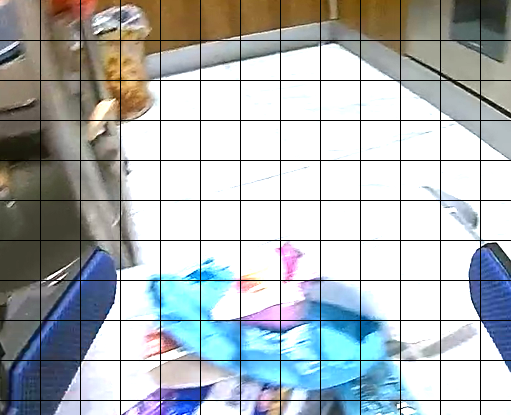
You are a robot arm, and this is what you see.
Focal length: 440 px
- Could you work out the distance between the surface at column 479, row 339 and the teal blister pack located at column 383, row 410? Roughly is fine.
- 12 cm
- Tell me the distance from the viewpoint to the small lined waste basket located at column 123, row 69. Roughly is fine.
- 119 cm
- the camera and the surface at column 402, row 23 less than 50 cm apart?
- nope
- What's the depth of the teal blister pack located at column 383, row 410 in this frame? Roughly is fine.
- 29 cm
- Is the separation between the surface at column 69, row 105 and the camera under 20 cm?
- nope
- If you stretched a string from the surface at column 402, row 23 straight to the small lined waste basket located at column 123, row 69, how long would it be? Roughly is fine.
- 83 cm
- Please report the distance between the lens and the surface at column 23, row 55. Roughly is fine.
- 34 cm
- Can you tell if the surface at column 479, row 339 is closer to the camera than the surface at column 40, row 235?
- yep
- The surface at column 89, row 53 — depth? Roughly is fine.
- 86 cm
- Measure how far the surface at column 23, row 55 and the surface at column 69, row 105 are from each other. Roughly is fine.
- 7 cm
